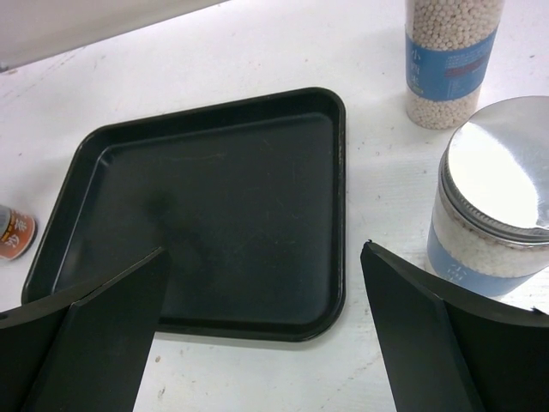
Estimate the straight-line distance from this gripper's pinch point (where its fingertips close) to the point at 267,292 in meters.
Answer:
0.15

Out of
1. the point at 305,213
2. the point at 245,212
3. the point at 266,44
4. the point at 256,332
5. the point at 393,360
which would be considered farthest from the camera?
the point at 266,44

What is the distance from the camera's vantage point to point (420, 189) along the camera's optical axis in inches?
11.12

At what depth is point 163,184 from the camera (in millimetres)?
384

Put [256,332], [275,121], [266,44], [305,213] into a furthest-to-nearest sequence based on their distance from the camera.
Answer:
[266,44], [275,121], [305,213], [256,332]

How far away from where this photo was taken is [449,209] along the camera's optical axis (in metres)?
0.14

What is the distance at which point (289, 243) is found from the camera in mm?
301

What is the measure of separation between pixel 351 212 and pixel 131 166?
278 mm

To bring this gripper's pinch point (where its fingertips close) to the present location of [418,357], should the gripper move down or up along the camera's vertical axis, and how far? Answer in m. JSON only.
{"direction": "down", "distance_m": 0.021}

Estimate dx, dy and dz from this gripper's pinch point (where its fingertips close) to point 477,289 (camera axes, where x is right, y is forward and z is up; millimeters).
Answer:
(117, 37, -26)

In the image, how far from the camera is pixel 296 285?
28.3 centimetres

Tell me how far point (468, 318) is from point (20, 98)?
754mm

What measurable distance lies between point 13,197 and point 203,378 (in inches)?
15.77

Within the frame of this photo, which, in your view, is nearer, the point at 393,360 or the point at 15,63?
the point at 393,360

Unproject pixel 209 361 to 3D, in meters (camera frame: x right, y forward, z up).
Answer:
(-0.056, 0.282, -0.128)

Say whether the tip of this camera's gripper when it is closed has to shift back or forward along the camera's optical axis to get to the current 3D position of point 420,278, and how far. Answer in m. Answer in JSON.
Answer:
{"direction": "back", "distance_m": 0.050}

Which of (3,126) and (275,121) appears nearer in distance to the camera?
(275,121)

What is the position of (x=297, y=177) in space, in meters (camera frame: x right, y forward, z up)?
(0.021, 0.327, 0.031)

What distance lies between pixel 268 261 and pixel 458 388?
234 mm

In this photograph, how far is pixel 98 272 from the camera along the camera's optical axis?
0.36 metres

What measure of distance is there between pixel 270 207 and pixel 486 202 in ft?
0.72

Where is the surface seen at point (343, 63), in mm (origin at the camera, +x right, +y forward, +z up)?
(74, 370, 161)

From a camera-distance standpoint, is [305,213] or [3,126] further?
[3,126]

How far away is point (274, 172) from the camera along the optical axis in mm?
339

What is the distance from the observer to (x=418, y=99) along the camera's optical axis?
0.28m

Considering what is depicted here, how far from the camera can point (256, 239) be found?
1.030 feet

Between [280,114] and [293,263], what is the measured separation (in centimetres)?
16.5
